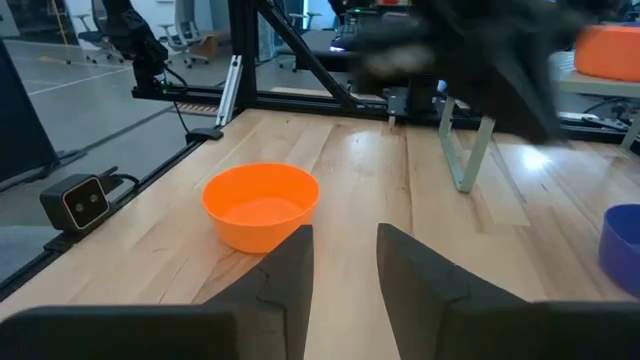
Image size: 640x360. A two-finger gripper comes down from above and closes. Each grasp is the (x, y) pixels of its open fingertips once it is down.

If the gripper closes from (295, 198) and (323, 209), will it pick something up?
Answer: No

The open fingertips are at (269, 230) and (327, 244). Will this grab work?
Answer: Yes

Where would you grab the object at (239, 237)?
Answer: [[294, 208], [323, 198]]

